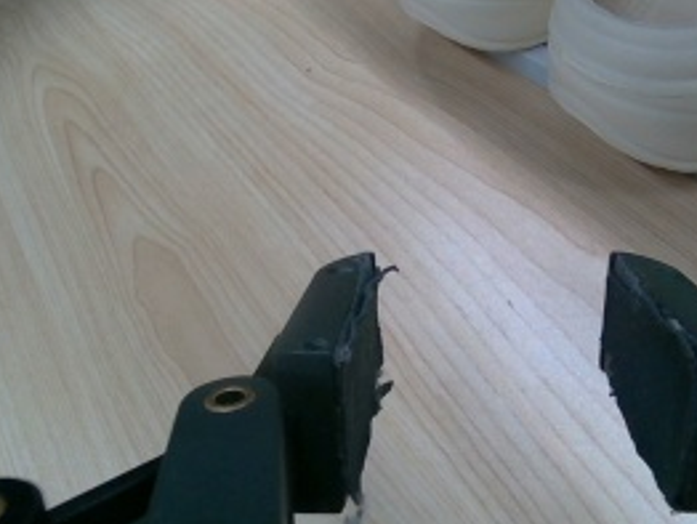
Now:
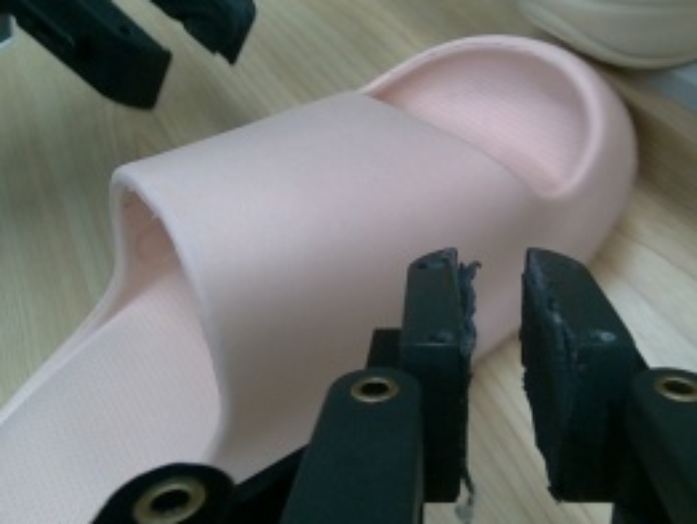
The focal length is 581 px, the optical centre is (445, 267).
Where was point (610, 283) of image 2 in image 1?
[472, 221]
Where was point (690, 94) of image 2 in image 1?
[532, 69]
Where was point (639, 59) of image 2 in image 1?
[493, 43]
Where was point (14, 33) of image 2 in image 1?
out of view
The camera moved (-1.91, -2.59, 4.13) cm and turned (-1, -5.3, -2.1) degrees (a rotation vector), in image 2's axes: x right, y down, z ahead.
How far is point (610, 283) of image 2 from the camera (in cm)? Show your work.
Match in image 1: (472, 221)
Lens distortion: small
Without the rotation = (472, 221) rotated by (1, 5.3, 2.1) degrees = (528, 212)
Disparity in x = 528 - 610 = -82 px
Pixels from centre = 528 - 445 = 83 px
Depth = (focal length * move right - pixels from centre * move ahead) / disparity = (581 * (-1.91) - 83 * 4.13) / (-82) = (-1109.71 - 342.79) / (-82) = -1452.5 / (-82) = 17.7 cm
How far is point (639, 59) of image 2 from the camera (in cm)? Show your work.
Match in image 1: (493, 43)
Lens distortion: small
Without the rotation = (493, 43) rotated by (1, 5.3, 2.1) degrees = (557, 31)
Disparity in x = 557 - 639 = -82 px
Pixels from centre = 557 - 445 = 112 px
Depth = (focal length * move right - pixels from centre * move ahead) / disparity = (581 * (-1.91) - 112 * 4.13) / (-82) = (-1109.71 - 462.56) / (-82) = -1572.27 / (-82) = 19.2 cm
